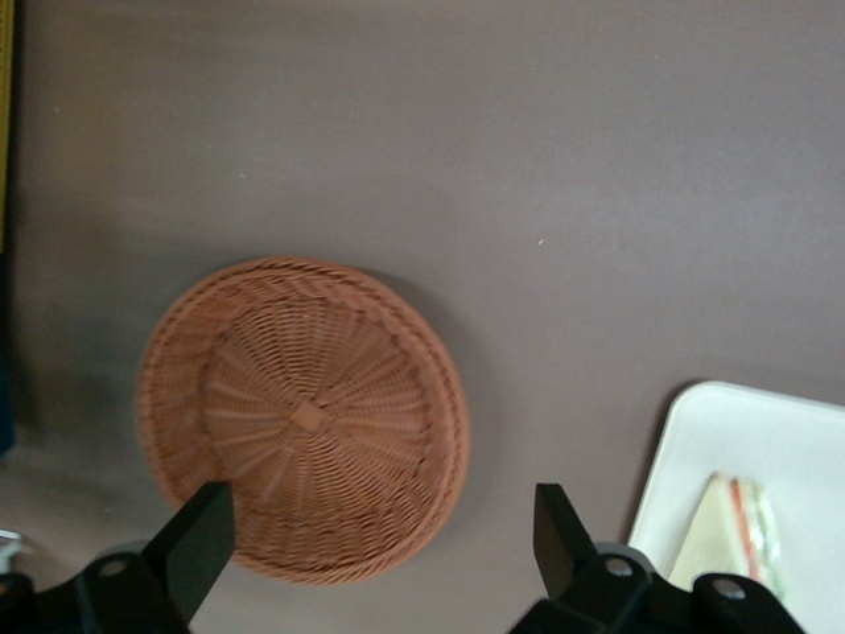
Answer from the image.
Point to the basket. -> (x=306, y=415)
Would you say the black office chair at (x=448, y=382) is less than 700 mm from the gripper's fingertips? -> no black office chair in view
